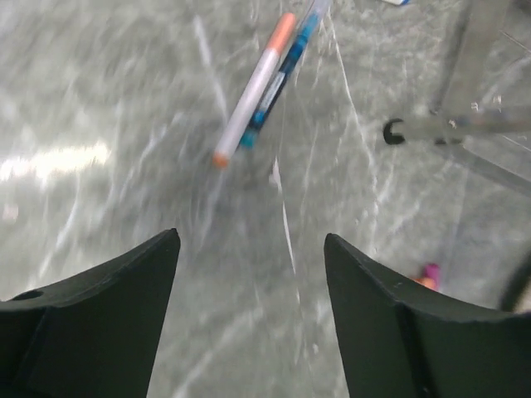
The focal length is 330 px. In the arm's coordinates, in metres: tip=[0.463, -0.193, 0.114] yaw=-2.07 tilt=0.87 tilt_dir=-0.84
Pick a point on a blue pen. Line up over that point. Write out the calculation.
Blue pen: at (253, 128)
Going straight down, the gripper lands at: (208, 214)
Error right in the picture: about 0.031 m
Error up in the picture: about 0.064 m
Picture right, in the arm's axes = (cos(yaw), sin(yaw)) = (cos(-2.07), sin(-2.07)) = (-0.479, -0.878)
Picture up, in the arm's axes = (-sin(yaw), cos(yaw)) = (0.878, -0.479)
Move = error right * picture right + error up * picture up = 0.031 * (-0.479, -0.878) + 0.064 * (0.878, -0.479) = (0.041, -0.058) m
Goal = tip + move = (0.463, -0.193) + (0.041, -0.058) = (0.504, -0.251) m
Distance to move = sqrt(0.041^2 + (-0.058)^2) = 0.071 m
Already lined up (within 0.02 m)? 0.071 >= 0.02, so no
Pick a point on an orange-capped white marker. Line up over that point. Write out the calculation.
Orange-capped white marker: at (266, 65)
Going straight down, the gripper lands at: (208, 214)
Error right in the picture: about 0.041 m
Error up in the picture: about 0.110 m
Picture right, in the arm's axes = (cos(yaw), sin(yaw)) = (cos(-2.07), sin(-2.07)) = (-0.479, -0.878)
Picture up, in the arm's axes = (-sin(yaw), cos(yaw)) = (0.878, -0.479)
Move = error right * picture right + error up * picture up = 0.041 * (-0.479, -0.878) + 0.110 * (0.878, -0.479) = (0.077, -0.089) m
Goal = tip + move = (0.463, -0.193) + (0.077, -0.089) = (0.540, -0.282) m
Distance to move = sqrt(0.077^2 + (-0.089)^2) = 0.118 m
Already lined up (within 0.02 m)? 0.118 >= 0.02, so no
